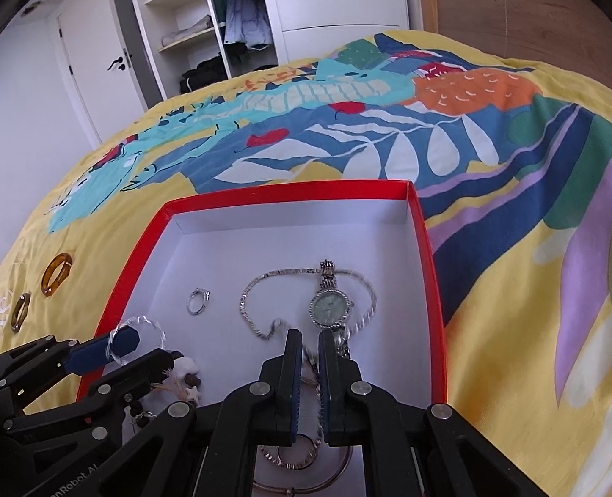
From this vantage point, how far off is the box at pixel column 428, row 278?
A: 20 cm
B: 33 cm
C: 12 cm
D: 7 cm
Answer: C
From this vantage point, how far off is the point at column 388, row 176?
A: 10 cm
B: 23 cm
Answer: B
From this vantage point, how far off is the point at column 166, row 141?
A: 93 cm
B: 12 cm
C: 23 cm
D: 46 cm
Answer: D
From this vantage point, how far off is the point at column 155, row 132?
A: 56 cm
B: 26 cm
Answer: A
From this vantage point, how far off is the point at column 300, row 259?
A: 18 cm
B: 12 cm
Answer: A
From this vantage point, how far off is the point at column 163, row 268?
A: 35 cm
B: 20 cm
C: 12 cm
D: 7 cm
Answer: B
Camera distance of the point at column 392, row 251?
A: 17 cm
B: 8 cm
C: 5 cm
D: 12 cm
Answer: A
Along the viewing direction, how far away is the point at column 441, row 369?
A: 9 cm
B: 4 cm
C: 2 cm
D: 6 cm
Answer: A
